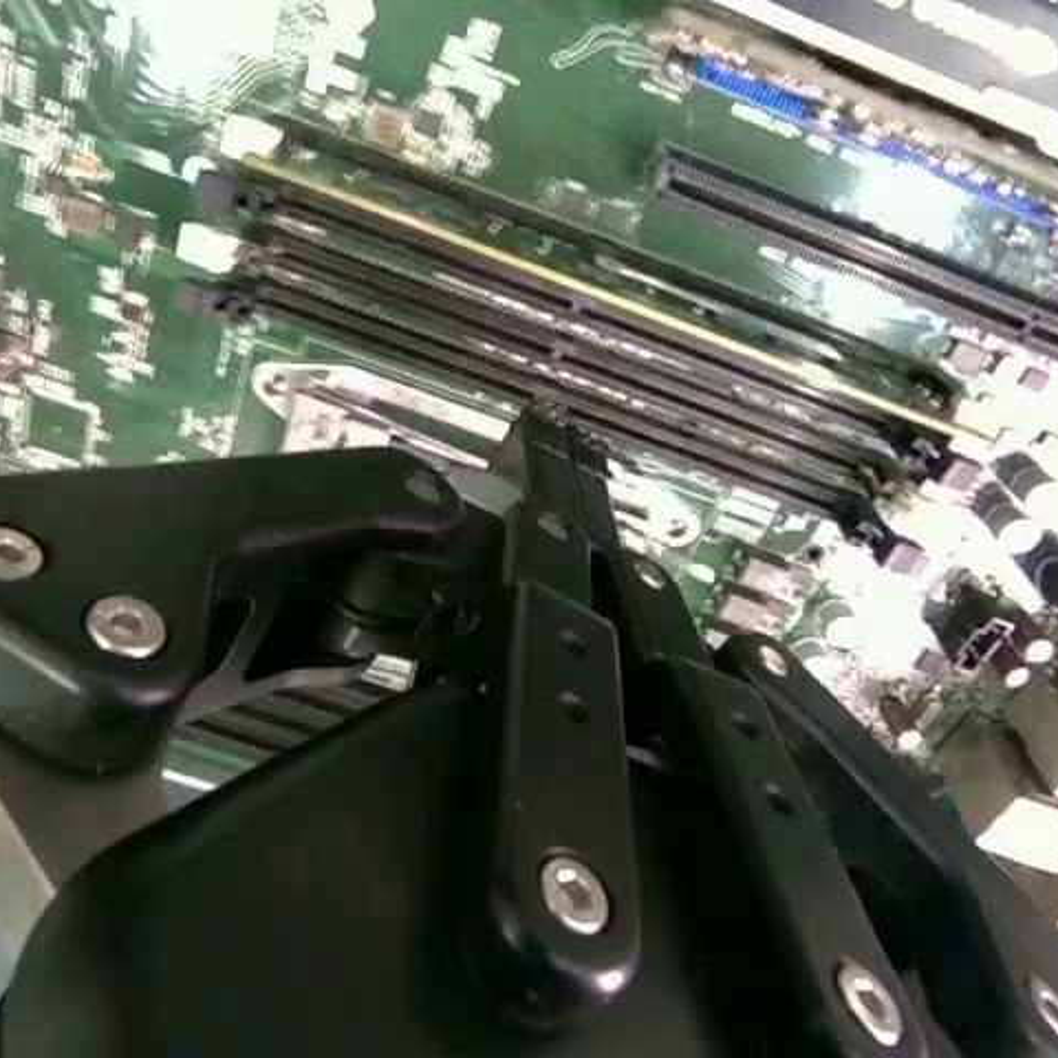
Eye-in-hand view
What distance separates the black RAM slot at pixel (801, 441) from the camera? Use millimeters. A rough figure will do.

180

